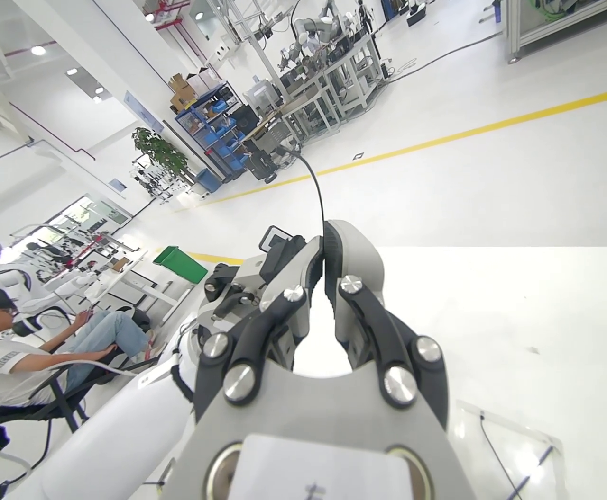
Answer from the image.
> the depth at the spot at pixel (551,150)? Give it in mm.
The estimated depth of the spot at pixel (551,150) from the camera is 1277mm.
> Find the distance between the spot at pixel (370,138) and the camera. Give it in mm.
The distance from the camera to the spot at pixel (370,138) is 2753mm.
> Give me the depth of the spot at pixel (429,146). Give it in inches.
Looking through the camera, the spot at pixel (429,146) is about 77.1in away.
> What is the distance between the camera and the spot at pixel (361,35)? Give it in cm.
The z-distance from the camera to the spot at pixel (361,35) is 366.7cm.
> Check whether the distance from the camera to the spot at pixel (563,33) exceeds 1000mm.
Yes.
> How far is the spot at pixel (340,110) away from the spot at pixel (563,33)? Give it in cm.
Between the spot at pixel (340,110) and the spot at pixel (563,33), the distance is 262.1cm.
